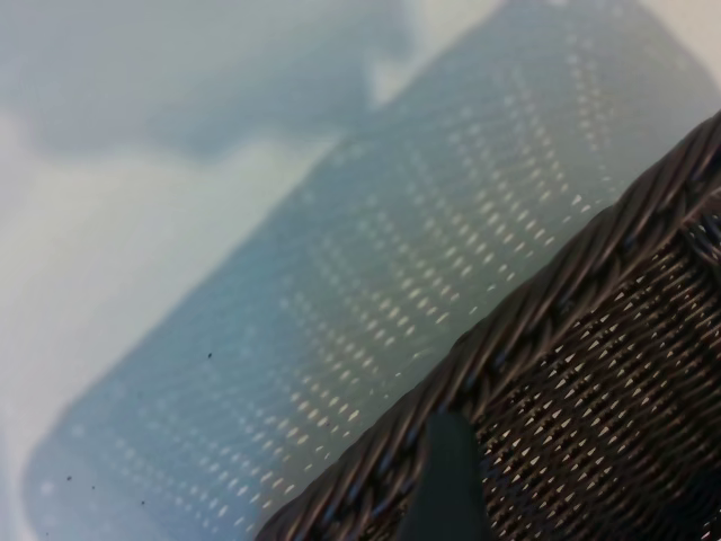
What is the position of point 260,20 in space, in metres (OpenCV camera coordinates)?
(-0.040, -0.089, 0.221)

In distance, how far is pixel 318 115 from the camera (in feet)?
0.748

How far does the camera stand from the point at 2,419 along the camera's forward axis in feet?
0.750

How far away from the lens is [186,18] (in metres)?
0.218

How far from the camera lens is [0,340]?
0.225 m

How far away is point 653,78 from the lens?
247 mm

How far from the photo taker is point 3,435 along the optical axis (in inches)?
9.02

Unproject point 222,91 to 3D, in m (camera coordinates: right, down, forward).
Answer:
(-0.055, -0.062, 0.222)

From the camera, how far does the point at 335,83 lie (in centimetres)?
22.7

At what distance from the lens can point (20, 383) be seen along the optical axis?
0.228 metres

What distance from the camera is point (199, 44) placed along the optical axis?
0.721 feet
